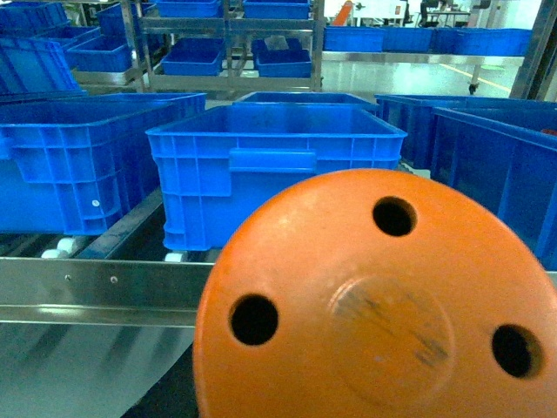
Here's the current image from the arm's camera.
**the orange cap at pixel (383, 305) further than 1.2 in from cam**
yes

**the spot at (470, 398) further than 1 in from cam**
yes

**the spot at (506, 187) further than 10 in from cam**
yes

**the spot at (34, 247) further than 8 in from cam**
yes

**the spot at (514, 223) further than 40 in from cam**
no

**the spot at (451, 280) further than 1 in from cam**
yes

